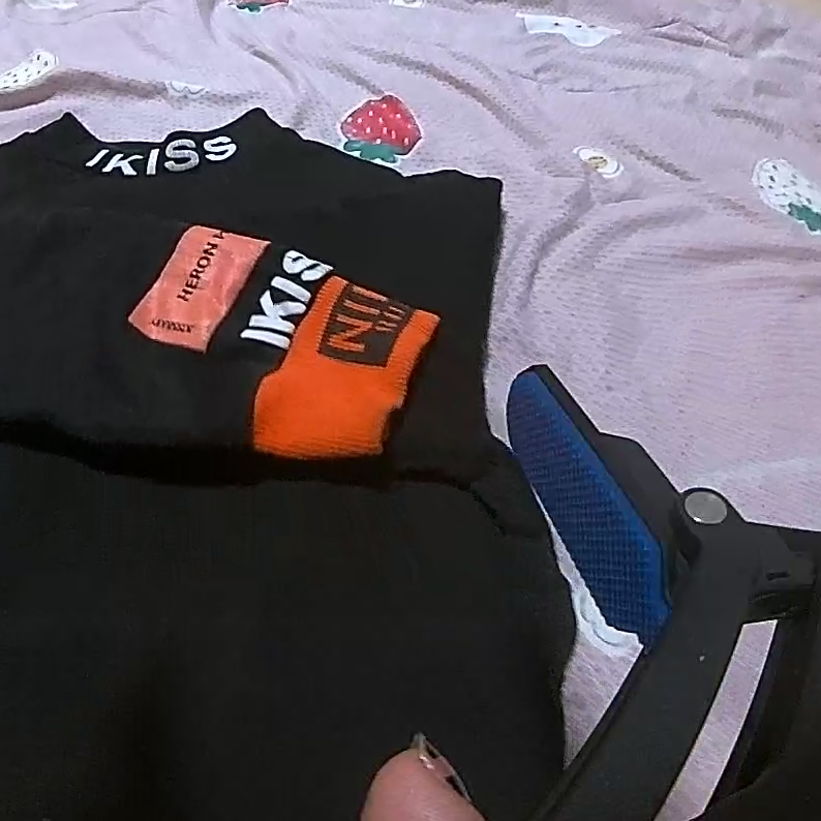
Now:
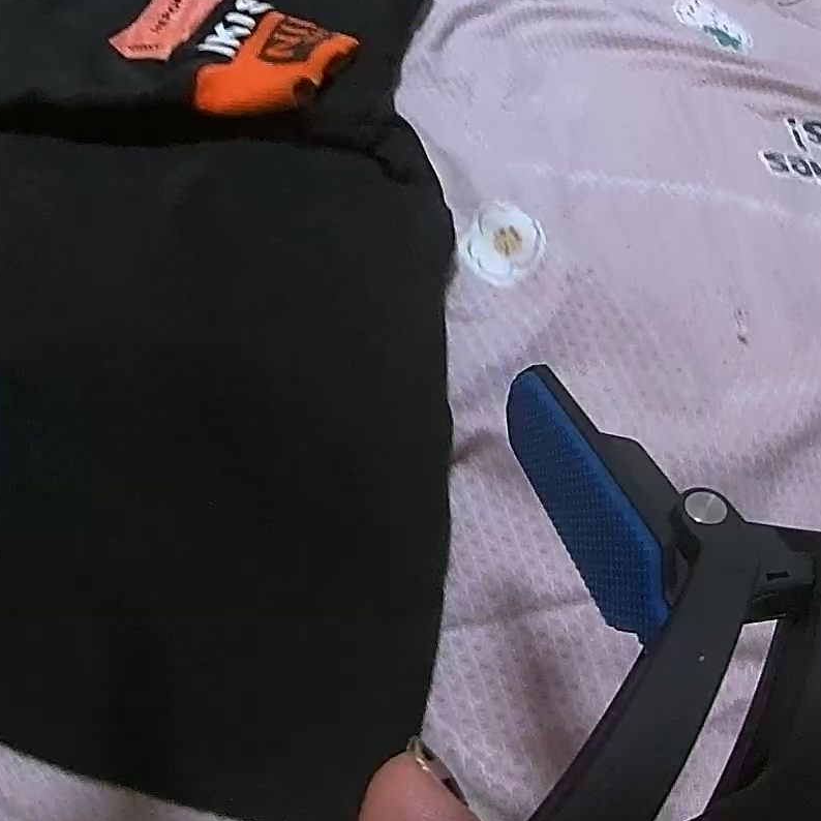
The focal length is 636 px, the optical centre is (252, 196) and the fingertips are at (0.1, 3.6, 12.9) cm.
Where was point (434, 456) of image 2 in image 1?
out of view
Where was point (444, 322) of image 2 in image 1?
[562, 714]
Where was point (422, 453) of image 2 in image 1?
out of view
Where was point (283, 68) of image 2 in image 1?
[357, 379]
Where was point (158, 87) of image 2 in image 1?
[201, 412]
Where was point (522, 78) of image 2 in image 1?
[621, 334]
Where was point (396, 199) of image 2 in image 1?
[508, 578]
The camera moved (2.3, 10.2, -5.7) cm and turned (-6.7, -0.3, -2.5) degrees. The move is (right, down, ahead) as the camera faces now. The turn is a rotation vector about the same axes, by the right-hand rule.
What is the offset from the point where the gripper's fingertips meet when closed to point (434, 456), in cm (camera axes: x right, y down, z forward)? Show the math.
Same point in image 1: out of view, so can't triangulate
Depth by eye ~ 15.9 cm
Right of the camera ~ 5.0 cm
Down from the camera ~ 7.2 cm
Offset = (right, down, depth) - fingertips = (5.0, 7.2, 15.9) - (0.1, 3.6, 12.9) = (4.9, 3.6, 3.0) cm
Would the fingertips close on that exact spot? no
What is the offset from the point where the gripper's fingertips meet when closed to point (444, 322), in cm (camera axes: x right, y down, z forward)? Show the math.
Same point in image 1: (562, 714)
Lens distortion: too large to triangulate
Depth by eye ~ 19.2 cm
Right of the camera ~ 6.1 cm
Down from the camera ~ 4.0 cm
Offset = (right, down, depth) - fingertips = (6.1, 4.0, 19.2) - (0.1, 3.6, 12.9) = (6.0, 0.4, 6.3) cm
Would the fingertips close on that exact spot? no
